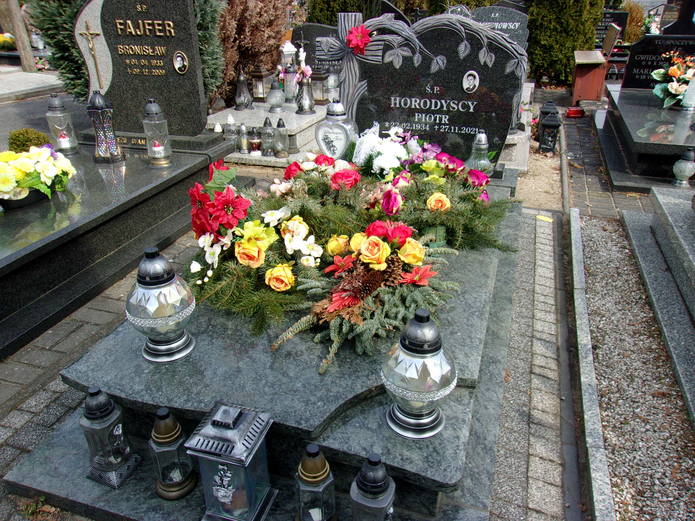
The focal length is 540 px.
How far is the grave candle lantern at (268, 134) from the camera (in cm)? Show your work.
Endpoints: (267, 116), (268, 156)
True size: about 31.6 cm
Apparent size = sqrt((268 - 267)^2 + (156 - 116)^2) = 40 px
Distance from the camera = focal length * true size / apparent size = 540 * 31.6 / 40 = 426.6 cm
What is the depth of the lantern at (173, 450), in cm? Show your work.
Endpoints: (164, 407), (178, 499)
True size: about 24.6 cm
Apparent size = sqrt((178 - 164)^2 + (499 - 407)^2) = 93 px
Distance from the camera = focal length * true size / apparent size = 540 * 24.6 / 93 = 142.8 cm
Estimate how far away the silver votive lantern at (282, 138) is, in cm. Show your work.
Endpoints: (281, 118), (281, 158)
True size: about 30.9 cm
Apparent size = 158 - 118 = 40 px
Distance from the camera = focal length * true size / apparent size = 540 * 30.9 / 40 = 417.1 cm
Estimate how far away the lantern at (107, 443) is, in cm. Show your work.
Endpoints: (98, 387), (111, 487)
True size: about 27.3 cm
Apparent size = sqrt((111 - 98)^2 + (487 - 387)^2) = 101 px
Distance from the camera = focal length * true size / apparent size = 540 * 27.3 / 101 = 146.0 cm
